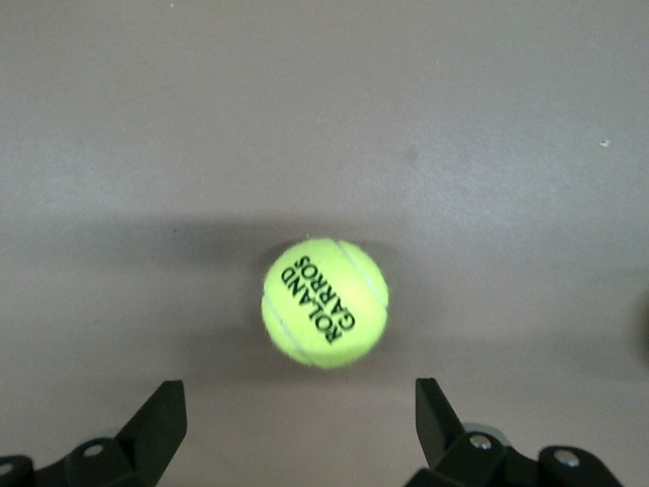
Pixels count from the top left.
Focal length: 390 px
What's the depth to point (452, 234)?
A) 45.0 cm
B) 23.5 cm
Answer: B)
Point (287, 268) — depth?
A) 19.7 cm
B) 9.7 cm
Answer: A)
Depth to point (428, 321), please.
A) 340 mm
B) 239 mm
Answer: B)
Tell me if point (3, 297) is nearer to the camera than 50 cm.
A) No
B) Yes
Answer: B)
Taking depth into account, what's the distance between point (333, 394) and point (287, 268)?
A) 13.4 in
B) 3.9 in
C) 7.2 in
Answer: B)
